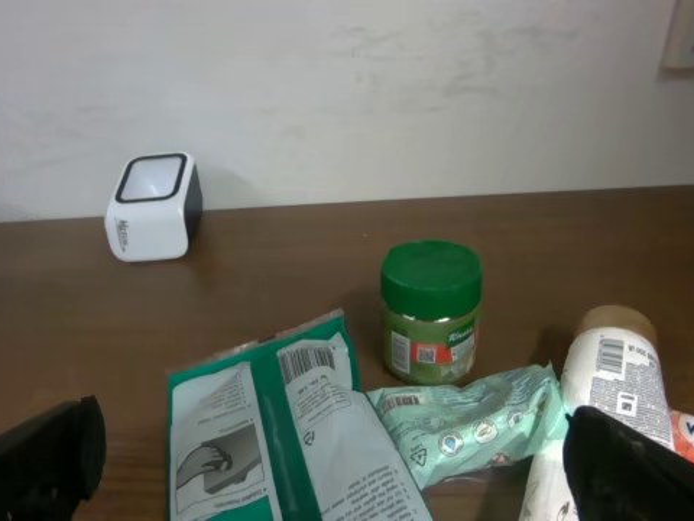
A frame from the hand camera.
lens-to-printed block at (304, 366) distance	31.1 centimeters.
the spot at (586, 473) compared to the spot at (172, 417), nearer	The spot at (586, 473).
3D distance between the spot at (0, 374) and the printed block at (304, 366)	27.0 centimeters.
the spot at (354, 191) depth estimate	61.7 centimeters.
the spot at (0, 374) z-depth	37.4 centimeters.
less depth (the spot at (77, 282) vs the spot at (77, 217))	The spot at (77, 282).
